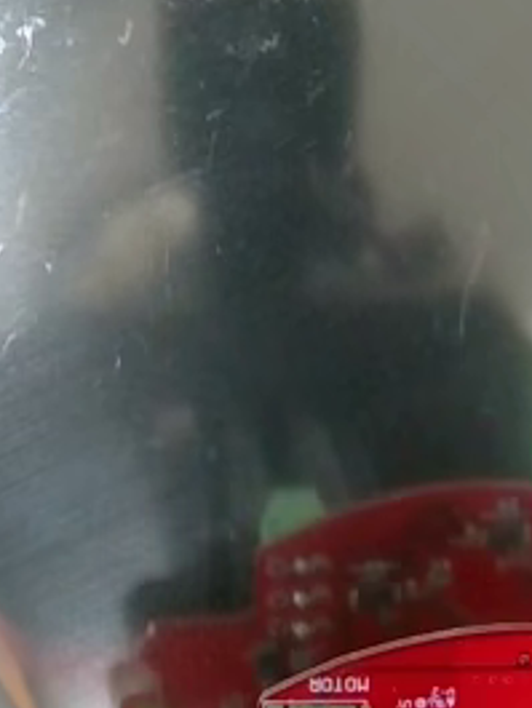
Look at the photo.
[request] Please determine how far apart the point at (199, 215) and the point at (303, 503) are. [cm] Tell me briefly.
[reply] I'd say 3 centimetres.
[request] Please tell me the depth of the point at (145, 479) as seen from the camera. [cm] Tell me briefly.
[reply] That's 12 centimetres.
[request] How far is the point at (303, 503) from me, looking through this camera, in cm? Tell me briefly.
[reply] It's 12 centimetres away.
[request] Report the point-to-point distance between the point at (70, 388) and the point at (474, 468). [cm] Tell me briefly.
[reply] 5 centimetres or so.
[request] How far does the point at (199, 215) lie from the point of view of this shot, in cm? Tell me briefly.
[reply] It's about 11 centimetres away.
[request] So how far away from us is the point at (68, 476) in this picture, in cm? Tell me briefly.
[reply] Roughly 12 centimetres from the viewpoint.
